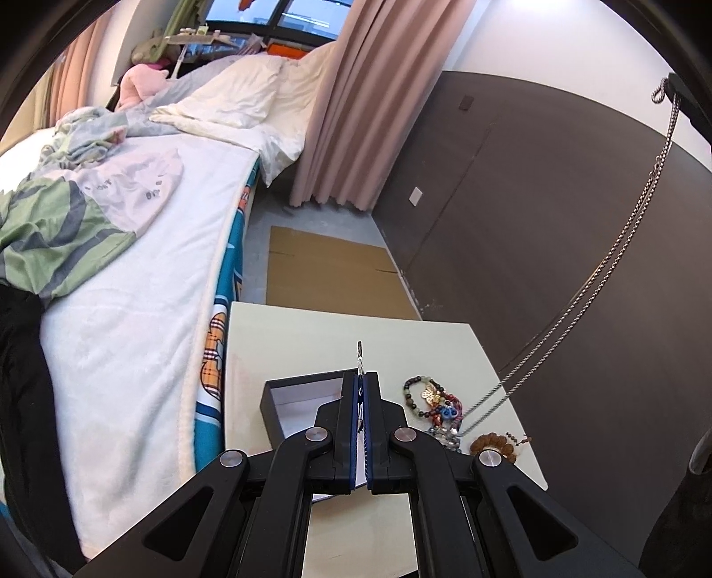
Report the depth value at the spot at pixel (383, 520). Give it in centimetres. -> 22.2 centimetres
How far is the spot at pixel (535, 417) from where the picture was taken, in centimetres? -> 66.1 centimetres
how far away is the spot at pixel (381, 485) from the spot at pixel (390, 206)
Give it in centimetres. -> 176.2 centimetres
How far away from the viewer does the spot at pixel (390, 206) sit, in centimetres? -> 166.6 centimetres
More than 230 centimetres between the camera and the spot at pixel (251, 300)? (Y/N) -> N
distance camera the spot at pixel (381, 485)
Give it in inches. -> 2.5 inches
